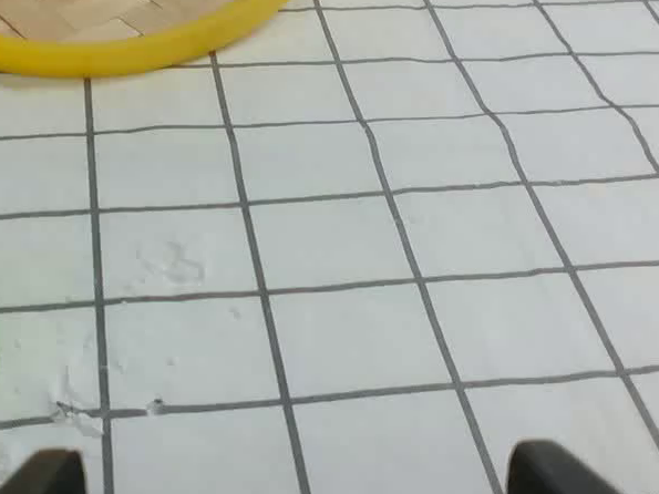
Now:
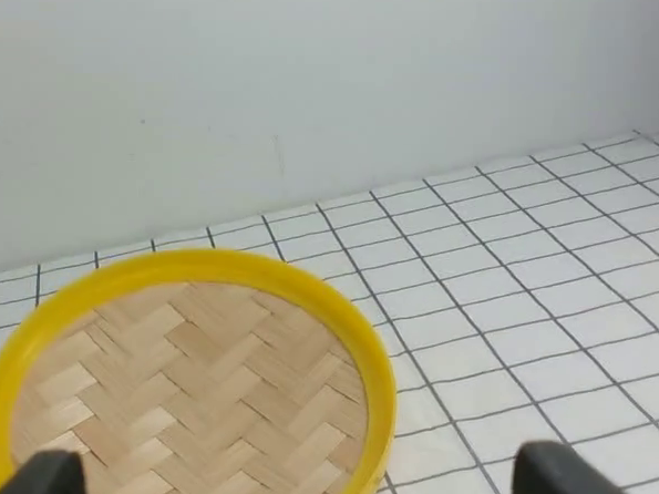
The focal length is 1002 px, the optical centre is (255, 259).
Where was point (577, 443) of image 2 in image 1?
[549, 6]
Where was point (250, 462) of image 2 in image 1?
out of view
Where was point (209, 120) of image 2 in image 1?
out of view
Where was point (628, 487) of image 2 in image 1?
[600, 57]
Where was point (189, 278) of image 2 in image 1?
out of view
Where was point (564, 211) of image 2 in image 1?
out of view
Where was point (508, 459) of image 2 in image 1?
[464, 7]
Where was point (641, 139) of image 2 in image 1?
out of view
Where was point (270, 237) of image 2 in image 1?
out of view
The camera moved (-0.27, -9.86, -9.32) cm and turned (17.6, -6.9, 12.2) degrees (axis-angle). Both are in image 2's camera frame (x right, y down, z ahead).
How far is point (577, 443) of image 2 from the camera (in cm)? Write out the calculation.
Match in image 1: (549, 6)
Lens distortion: small
With the camera's turn undone = (549, 6) rotated by (-17.6, 6.9, -12.2) degrees = (642, 244)
Disparity in y = 244 - 443 = -199 px
Pixels from centre = 244 - 259 = -15 px
Depth = (focal length * move down - pixels from centre * move ahead) / disparity = (1002 * (-9.86) - (-15) * (-9.32)) / (-199) = (-9879.72 - 139.8) / (-199) = -10019.52 / (-199) = 50.3 cm
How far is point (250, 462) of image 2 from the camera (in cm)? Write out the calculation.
Match in image 1: out of view, so can't triangulate
Depth by eye: about 51.4 cm
